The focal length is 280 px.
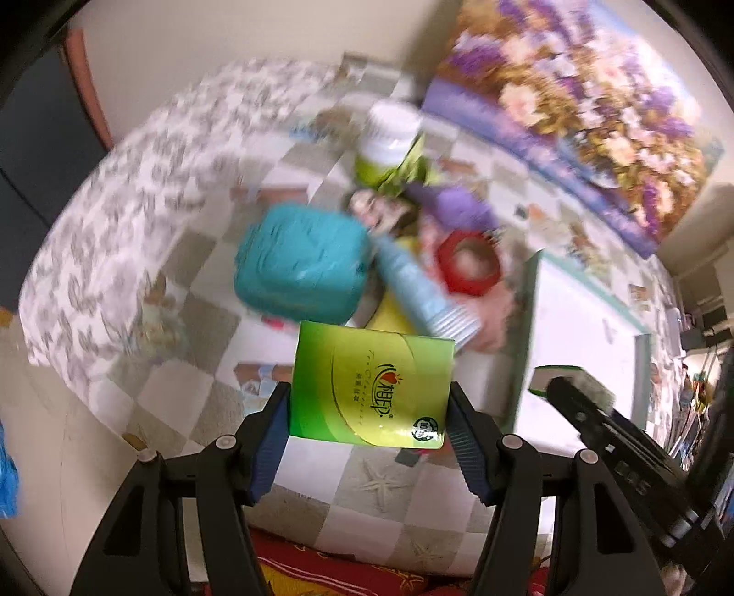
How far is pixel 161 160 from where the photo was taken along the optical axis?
276 millimetres

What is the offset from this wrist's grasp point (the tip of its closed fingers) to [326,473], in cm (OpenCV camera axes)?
(-3.3, 10.0, 8.1)

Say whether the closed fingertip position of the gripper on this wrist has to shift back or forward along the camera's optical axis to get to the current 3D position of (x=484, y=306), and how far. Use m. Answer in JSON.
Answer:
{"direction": "forward", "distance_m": 0.082}

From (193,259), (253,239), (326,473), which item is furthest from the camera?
(193,259)

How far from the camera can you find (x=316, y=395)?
101 mm

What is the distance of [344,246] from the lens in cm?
18.2

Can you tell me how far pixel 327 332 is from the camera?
0.10 meters

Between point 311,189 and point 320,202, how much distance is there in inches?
0.92

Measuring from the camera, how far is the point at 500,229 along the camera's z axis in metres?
0.33

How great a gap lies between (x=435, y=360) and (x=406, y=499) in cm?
18.6

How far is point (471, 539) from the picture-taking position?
20.7 cm

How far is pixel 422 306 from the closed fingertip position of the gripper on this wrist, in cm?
8.1

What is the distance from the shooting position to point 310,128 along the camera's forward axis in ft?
1.07

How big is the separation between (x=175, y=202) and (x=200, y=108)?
0.23 meters

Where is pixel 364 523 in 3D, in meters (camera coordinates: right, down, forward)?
(-0.001, 0.186, 0.202)

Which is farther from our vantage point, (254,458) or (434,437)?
(434,437)

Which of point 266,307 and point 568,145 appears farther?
point 568,145

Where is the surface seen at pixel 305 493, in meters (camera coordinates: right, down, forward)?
(-0.052, 0.153, 0.203)

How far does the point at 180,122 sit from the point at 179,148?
0.08 metres

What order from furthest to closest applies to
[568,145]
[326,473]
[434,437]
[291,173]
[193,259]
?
[568,145]
[291,173]
[193,259]
[326,473]
[434,437]

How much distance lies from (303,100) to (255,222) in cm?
26.3

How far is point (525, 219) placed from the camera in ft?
1.12

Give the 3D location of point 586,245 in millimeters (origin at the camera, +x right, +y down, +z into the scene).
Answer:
(379, -119, 362)

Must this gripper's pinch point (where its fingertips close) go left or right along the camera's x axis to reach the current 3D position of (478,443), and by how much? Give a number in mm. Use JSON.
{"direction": "right", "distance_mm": 34}

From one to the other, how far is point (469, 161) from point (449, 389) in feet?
1.26

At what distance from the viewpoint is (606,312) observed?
1.054ft

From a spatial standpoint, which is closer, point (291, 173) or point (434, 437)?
point (434, 437)
